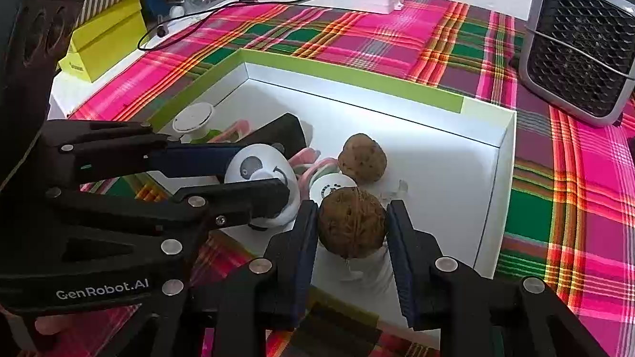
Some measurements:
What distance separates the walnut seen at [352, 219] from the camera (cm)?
10.7 centimetres.
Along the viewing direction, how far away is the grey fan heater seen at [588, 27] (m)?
0.168 metres.
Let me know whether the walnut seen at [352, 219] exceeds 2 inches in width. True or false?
False.
